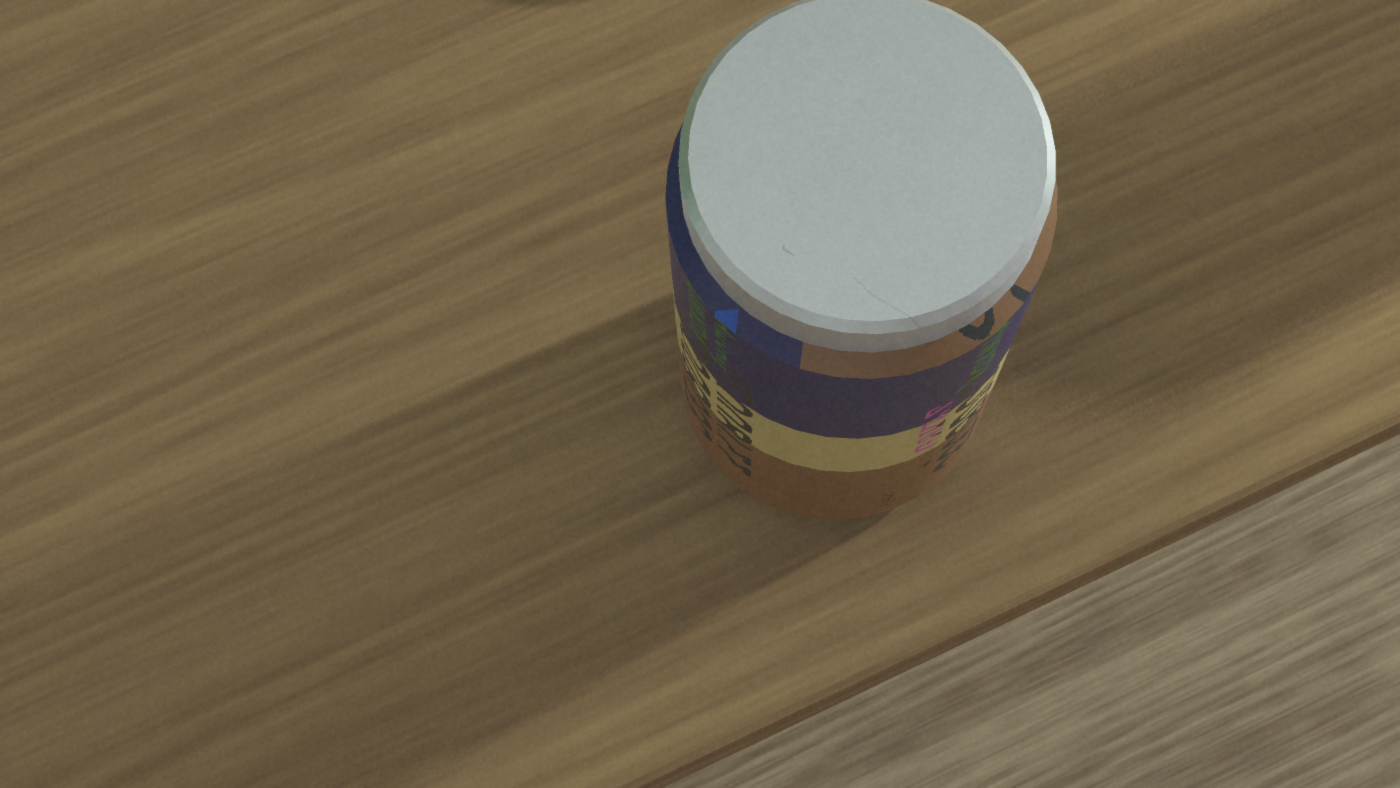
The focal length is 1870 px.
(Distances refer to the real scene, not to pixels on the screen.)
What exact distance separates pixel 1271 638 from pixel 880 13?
1.099m

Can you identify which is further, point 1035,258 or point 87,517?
point 87,517

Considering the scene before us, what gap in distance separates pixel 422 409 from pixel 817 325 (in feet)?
0.586

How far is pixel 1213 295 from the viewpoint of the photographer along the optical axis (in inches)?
20.64

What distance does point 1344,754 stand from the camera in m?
1.360

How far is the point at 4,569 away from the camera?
1.660 ft

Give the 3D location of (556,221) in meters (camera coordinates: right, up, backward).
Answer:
(-0.041, 0.049, -0.535)

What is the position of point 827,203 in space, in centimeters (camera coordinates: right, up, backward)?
(2.6, 3.8, -37.7)

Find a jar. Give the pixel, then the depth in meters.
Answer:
[853, 247], 0.374 meters

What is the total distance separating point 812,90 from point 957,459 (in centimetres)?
14.9

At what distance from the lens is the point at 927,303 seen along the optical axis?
0.370 metres

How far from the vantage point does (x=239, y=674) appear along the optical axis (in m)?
0.496

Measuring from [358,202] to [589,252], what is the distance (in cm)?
6.8

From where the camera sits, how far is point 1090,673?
138.1 cm

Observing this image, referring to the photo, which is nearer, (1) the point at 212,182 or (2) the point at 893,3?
(2) the point at 893,3

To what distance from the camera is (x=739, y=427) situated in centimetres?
45.0

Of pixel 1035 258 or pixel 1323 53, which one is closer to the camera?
pixel 1035 258

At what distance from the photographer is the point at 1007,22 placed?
1.810ft
